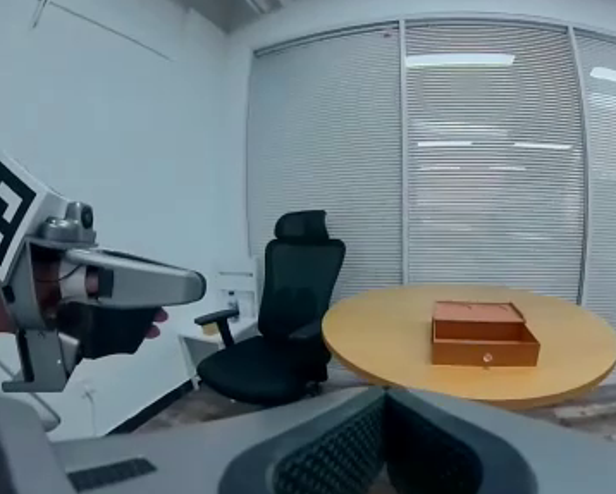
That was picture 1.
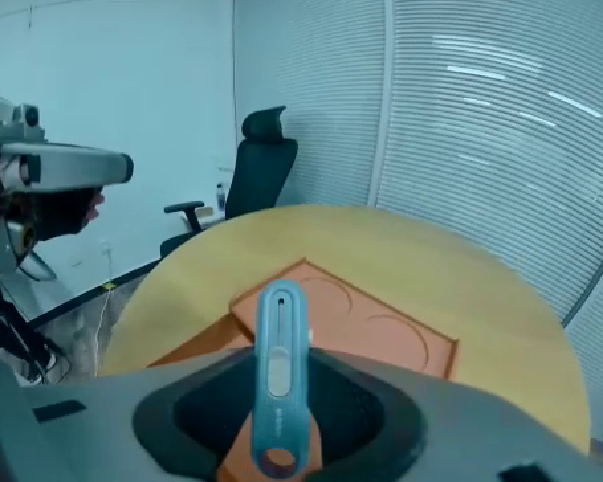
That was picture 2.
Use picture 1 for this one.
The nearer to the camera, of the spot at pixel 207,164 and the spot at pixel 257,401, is the spot at pixel 257,401.
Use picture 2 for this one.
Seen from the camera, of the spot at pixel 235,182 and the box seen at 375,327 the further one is the spot at pixel 235,182.
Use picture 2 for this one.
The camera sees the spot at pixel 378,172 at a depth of 0.88 m.
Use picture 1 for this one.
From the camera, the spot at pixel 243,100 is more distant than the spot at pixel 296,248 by 0.32 m.
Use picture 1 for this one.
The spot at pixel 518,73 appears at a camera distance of 1.03 m.
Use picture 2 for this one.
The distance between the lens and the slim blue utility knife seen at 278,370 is 0.09 m.
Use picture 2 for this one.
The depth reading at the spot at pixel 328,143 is 1.00 m.
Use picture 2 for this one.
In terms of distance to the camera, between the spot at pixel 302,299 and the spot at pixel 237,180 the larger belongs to the spot at pixel 237,180.
